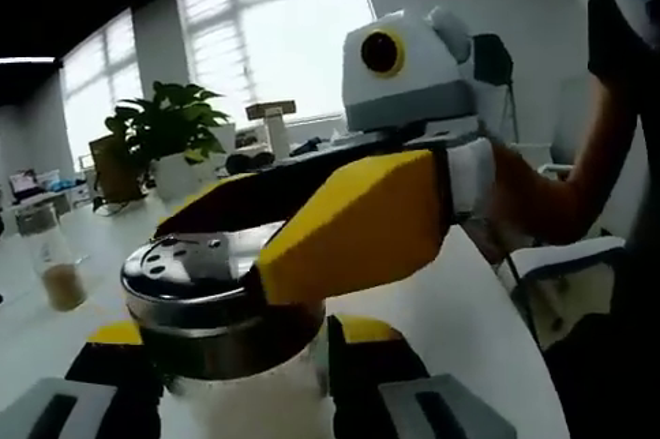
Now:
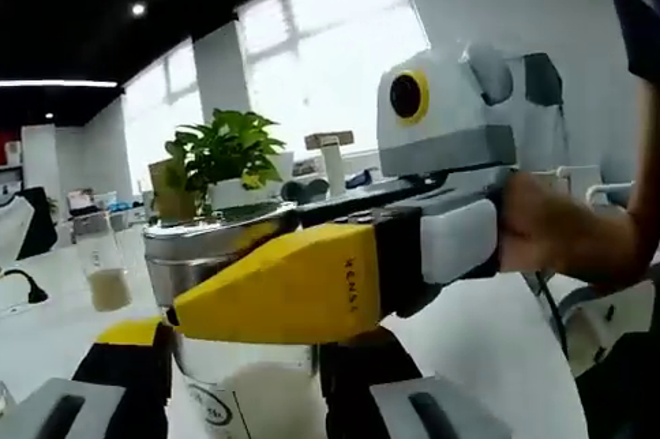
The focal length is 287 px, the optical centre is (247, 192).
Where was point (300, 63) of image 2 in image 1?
[243, 34]
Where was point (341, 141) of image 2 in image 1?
[284, 110]
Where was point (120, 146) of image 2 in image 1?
[59, 123]
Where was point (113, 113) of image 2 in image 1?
[52, 89]
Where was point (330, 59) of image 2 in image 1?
[273, 29]
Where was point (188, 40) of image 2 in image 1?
[127, 11]
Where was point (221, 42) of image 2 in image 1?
[161, 13]
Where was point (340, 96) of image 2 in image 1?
[282, 66]
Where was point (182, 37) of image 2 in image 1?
[121, 8]
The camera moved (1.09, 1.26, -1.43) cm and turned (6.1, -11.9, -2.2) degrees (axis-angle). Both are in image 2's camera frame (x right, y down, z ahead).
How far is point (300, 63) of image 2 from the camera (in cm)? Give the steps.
In image 1: (243, 34)
Lens distortion: too large to triangulate
Depth by eye ~ 236.1 cm
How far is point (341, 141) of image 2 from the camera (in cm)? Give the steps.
In image 1: (284, 110)
Lens distortion: small
Corrected for the turn = (284, 110) rotated by (-6.1, 11.9, 2.2) degrees = (348, 142)
Shift in x = 348 - 341 = 7 px, too small to triangulate
Depth by eye ~ 176.4 cm
